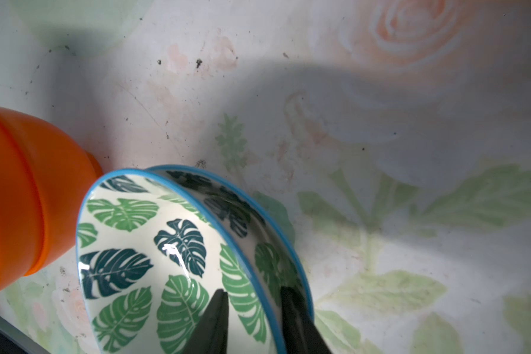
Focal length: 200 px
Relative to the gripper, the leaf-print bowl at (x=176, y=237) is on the left.
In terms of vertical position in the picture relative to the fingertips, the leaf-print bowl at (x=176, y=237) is further up.
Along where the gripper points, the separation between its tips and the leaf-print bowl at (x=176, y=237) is 4.6 cm.
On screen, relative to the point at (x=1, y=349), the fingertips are higher.
